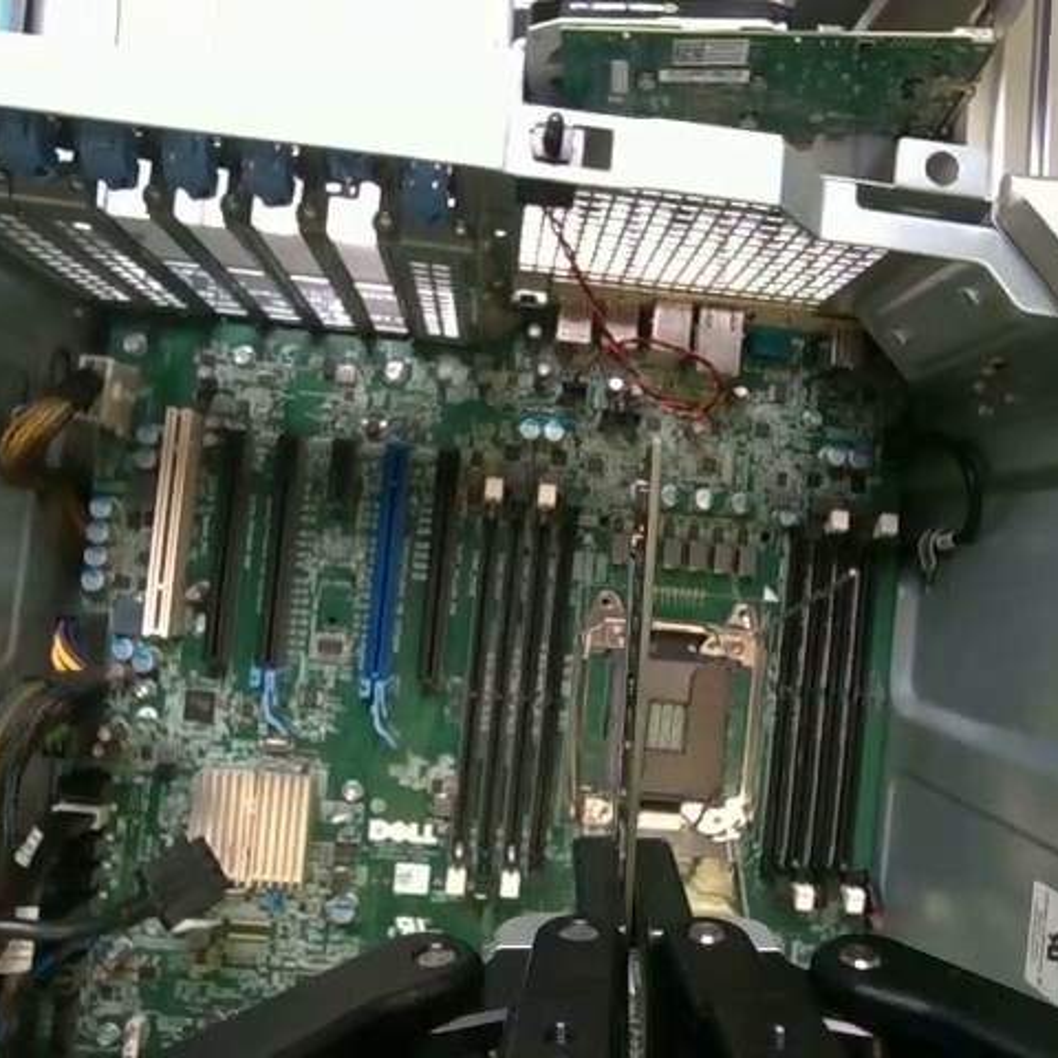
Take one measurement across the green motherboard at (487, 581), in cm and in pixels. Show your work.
Real size ≈ 23.9 cm
Endpoints: (482, 943), (491, 348)
Size in pixels = √((491 - 482)² + (943 - 348)²) = 595 px
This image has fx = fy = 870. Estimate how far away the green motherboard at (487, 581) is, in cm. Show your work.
Depth = focal length · real size / size in pixels = 870 · 23.9 / 595 = 34.9 cm
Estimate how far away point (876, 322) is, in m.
0.303
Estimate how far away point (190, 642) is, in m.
0.339
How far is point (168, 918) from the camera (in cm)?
27.5
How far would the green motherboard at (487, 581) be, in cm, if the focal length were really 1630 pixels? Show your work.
Depth = focal length · real size / size in pixels = 1630 · 23.9 / 595 = 65.5 cm
